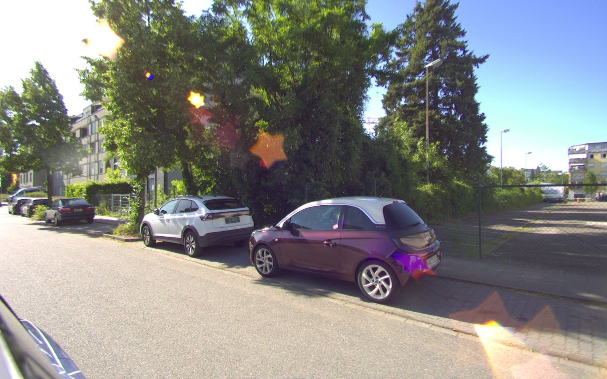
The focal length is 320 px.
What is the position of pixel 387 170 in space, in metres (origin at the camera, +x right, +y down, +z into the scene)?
(4.22, -0.82, 14.96)

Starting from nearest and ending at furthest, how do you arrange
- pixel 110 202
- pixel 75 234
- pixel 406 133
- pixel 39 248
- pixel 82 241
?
pixel 39 248, pixel 82 241, pixel 75 234, pixel 406 133, pixel 110 202

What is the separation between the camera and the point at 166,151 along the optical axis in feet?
35.2

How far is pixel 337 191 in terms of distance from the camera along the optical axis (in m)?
14.0

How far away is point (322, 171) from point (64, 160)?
1838 centimetres

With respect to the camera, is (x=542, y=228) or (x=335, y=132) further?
(x=542, y=228)

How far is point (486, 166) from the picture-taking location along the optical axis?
32.8m

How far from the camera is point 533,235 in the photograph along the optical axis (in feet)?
44.4

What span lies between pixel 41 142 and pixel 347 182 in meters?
20.7

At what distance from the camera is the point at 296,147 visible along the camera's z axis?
10326 mm

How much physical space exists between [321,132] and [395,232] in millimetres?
7510

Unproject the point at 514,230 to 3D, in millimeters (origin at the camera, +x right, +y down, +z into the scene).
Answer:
(10858, 2045, 15862)

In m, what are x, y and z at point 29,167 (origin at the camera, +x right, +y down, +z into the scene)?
(-19.09, -1.43, 22.40)

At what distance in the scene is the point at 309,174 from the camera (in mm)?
11152

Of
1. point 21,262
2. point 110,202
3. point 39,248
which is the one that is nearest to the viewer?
point 21,262

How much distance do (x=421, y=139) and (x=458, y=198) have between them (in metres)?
7.32

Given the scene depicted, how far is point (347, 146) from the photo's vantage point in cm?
1357

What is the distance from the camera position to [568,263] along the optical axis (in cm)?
753

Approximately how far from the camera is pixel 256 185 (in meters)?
12.2

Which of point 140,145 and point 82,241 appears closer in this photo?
point 140,145

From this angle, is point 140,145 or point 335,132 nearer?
point 140,145

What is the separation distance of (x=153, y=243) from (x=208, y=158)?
24.5 ft

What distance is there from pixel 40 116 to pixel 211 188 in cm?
1314
